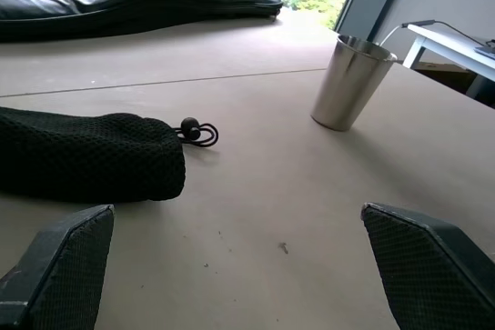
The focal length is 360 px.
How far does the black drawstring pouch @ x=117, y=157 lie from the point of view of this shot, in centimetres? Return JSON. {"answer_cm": 18.1}
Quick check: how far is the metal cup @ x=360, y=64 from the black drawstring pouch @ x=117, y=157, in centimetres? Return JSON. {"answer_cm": 24.5}
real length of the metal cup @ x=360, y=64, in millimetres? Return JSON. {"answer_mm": 88}
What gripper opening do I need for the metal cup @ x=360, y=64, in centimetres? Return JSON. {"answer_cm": 4.6}
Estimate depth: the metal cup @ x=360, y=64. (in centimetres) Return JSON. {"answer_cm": 31.6}
